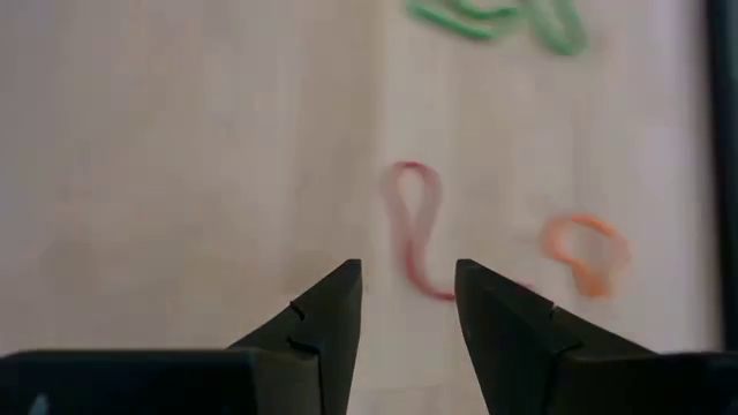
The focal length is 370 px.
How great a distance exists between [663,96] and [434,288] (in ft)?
0.857

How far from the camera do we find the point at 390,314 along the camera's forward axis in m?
0.201

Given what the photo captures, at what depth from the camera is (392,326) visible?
0.201 m

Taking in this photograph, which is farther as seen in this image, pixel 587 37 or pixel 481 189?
pixel 587 37

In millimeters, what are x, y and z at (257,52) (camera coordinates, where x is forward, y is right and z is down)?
(190, -58, -80)

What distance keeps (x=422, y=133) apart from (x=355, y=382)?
0.463 ft

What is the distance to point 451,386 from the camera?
209mm

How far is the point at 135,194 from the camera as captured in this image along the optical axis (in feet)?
0.540

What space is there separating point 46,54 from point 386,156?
0.160m

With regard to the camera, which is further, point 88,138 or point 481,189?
point 481,189

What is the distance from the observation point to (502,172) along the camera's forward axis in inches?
9.34

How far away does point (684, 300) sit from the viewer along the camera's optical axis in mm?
286

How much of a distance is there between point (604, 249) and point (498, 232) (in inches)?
3.63

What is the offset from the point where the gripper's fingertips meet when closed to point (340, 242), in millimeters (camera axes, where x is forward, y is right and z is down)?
(86, -26, -2)

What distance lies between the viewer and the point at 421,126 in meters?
0.220

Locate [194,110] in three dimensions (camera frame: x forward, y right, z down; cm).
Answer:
(17.7, -8.4, -4.7)

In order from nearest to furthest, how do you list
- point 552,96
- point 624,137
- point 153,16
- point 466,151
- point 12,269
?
point 12,269 < point 153,16 < point 466,151 < point 552,96 < point 624,137

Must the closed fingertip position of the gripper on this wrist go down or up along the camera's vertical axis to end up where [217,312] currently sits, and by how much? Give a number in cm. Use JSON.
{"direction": "down", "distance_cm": 2.9}

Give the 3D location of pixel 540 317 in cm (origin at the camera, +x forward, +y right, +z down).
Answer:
(6.9, 3.2, 2.0)

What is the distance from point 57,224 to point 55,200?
0.010 metres

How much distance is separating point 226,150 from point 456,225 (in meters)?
0.132

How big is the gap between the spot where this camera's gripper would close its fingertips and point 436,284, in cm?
11.0

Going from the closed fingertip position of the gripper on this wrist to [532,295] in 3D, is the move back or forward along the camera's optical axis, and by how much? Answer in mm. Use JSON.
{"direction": "back", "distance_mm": 29}

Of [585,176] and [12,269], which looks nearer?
[12,269]

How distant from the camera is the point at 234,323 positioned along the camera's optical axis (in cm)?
17.4

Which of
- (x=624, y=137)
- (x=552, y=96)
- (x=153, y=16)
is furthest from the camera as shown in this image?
(x=624, y=137)

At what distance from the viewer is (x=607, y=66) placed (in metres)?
0.282
